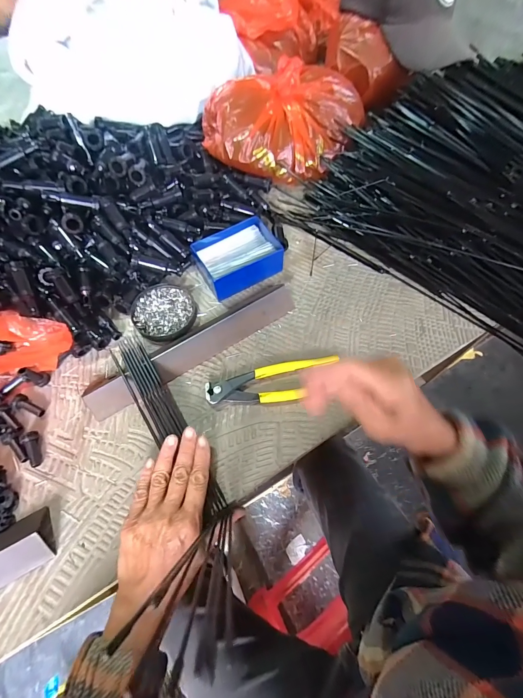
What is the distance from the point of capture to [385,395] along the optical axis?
24.9 cm

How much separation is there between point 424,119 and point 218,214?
13.99 inches

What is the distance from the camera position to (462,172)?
1.546 ft

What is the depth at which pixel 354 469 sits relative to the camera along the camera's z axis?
517mm

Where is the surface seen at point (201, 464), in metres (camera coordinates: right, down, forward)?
(-0.062, 0.119, 0.333)

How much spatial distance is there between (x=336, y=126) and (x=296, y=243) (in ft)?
0.711

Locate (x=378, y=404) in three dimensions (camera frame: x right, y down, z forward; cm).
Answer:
(9.3, 4.4, 25.5)

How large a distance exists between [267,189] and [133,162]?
20.7cm

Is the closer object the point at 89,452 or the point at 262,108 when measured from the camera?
the point at 89,452

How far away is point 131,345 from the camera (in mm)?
390

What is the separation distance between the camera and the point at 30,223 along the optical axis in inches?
16.44

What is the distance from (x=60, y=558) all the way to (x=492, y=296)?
583 mm

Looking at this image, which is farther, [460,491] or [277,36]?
[277,36]

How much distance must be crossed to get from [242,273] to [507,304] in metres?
0.348

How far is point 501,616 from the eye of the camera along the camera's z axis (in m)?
0.226

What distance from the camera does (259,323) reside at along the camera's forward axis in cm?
42.8

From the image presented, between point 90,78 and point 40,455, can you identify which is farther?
point 90,78

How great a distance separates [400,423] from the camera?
10.06 inches

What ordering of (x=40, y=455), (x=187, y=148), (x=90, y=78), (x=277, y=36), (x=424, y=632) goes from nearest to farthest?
(x=424, y=632) → (x=40, y=455) → (x=187, y=148) → (x=90, y=78) → (x=277, y=36)

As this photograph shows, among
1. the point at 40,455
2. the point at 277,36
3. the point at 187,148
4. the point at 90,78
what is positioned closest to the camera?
the point at 40,455

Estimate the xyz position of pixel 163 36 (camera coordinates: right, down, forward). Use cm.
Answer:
(-16.6, -52.9, 54.7)

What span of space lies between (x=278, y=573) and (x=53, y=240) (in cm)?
102.9

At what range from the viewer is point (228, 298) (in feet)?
1.502
